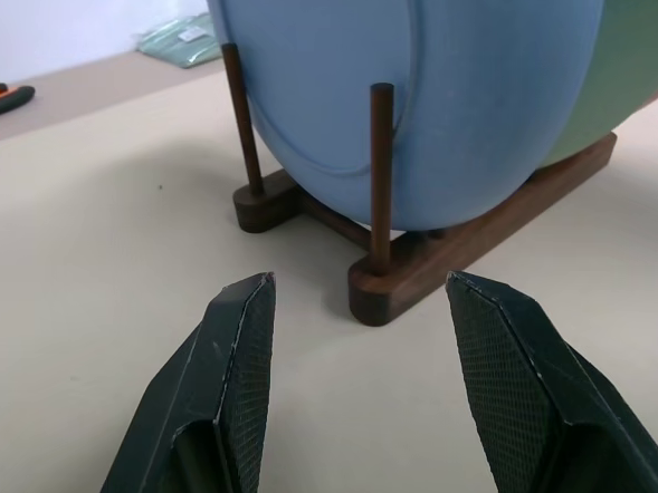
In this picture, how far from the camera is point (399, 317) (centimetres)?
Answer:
Roughly 18 cm.
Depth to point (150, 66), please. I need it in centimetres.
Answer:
About 52 cm from the camera.
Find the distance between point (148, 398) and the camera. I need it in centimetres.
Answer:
It's about 6 cm away.
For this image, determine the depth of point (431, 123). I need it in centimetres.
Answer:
It's 13 cm away.
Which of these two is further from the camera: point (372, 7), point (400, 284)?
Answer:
I'd go with point (400, 284).
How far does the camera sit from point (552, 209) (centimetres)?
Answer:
Estimated at 24 cm.
